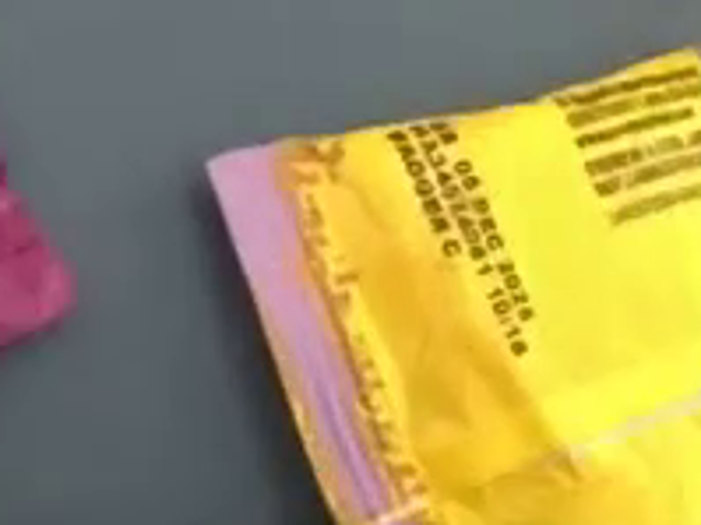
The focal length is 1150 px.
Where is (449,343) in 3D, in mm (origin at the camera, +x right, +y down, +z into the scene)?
(9, 8, 111)

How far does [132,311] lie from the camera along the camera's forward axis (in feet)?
0.348

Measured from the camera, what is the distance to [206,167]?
0.112 m

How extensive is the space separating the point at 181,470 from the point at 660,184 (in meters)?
0.060

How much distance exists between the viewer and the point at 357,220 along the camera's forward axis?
112mm

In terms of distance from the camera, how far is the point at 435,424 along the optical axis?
11.0 cm

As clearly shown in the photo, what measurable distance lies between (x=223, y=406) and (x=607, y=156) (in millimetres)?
49

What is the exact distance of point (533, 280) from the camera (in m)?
0.116

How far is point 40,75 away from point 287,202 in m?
0.026

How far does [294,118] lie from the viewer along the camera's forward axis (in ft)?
0.387

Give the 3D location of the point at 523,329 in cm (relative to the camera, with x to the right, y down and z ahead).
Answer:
(1.7, 0.7, 11.4)

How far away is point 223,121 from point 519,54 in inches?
1.49

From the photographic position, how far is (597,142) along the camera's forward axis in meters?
0.124

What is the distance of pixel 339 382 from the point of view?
10.8cm

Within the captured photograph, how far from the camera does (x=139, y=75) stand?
111mm

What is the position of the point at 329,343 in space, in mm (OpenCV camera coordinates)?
(-2, 8, 109)

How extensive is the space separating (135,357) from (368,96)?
0.124 feet

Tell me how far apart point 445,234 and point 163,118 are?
0.097 feet
